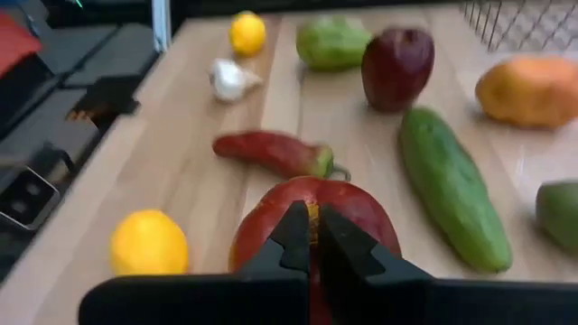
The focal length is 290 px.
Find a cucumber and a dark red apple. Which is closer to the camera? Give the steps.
Cucumber: at (446, 180), depth ≈ 21.6 cm
Dark red apple: at (400, 52), depth ≈ 27.1 cm
Comparison: 21.6 < 27.1
Answer: cucumber
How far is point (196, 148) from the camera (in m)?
0.314
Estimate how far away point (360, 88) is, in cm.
36.0
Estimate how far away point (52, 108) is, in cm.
189.2
